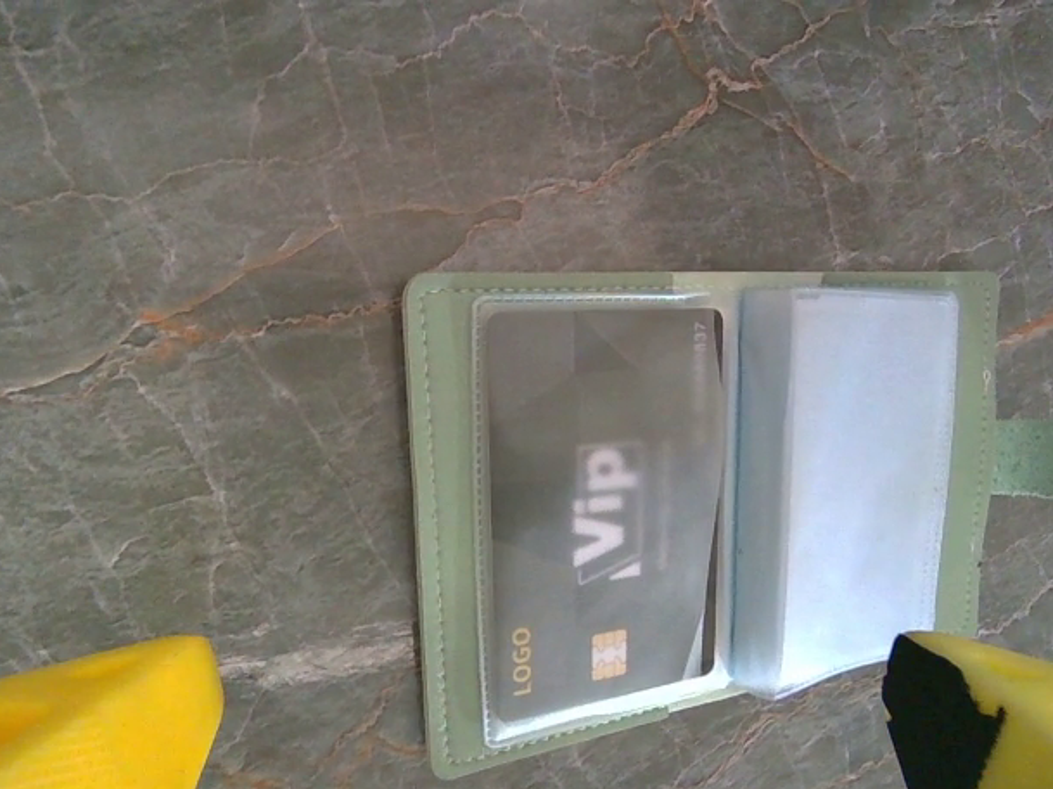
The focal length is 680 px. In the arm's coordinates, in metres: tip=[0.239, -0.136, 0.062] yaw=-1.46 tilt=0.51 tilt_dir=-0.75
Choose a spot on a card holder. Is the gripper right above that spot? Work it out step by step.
Card holder: at (441, 519)
Going straight down, the gripper lands at: (459, 564)
Offset right in the picture ≈ -0.003 m
Offset up in the picture ≈ 0.009 m
Picture right, in the arm's axes = (cos(yaw), sin(yaw)) = (cos(-1.46), sin(-1.46)) = (0.111, -0.994)
Picture up, in the arm's axes = (-sin(yaw), cos(yaw)) = (0.994, 0.111)
Move = offset right × picture right + offset up × picture up = -0.003 × (0.111, -0.994) + 0.009 × (0.994, 0.111) = (0.009, 0.004) m
Target = tip + move = (0.239, -0.136) + (0.009, 0.004) = (0.248, -0.132) m
Length of the move = √(0.009² + 0.004²) = 0.010 m
Lined up (within 0.02 m)? 0.010 < 0.02, so yes
